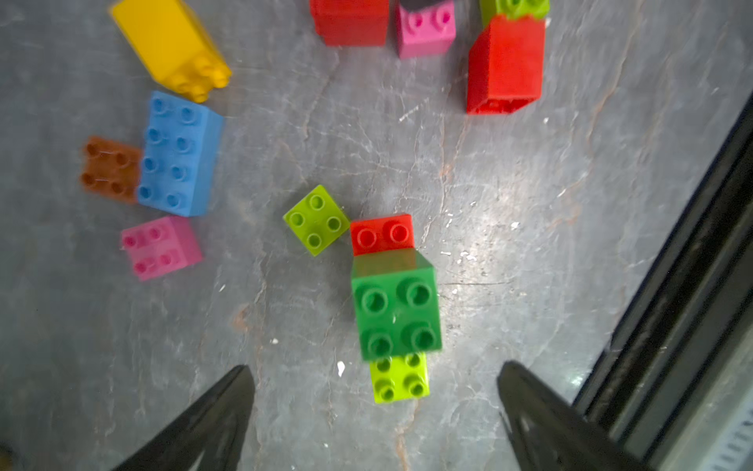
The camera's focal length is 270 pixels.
If the hand sits mid-frame, which side of it, left or right, has less room to spare because of the orange brick at (110, 168)?
left
Seen from the wrist camera, if a straight sideways move brings the gripper against the orange brick at (110, 168), which side of the orange brick at (110, 168), left or right, gets touched?
right
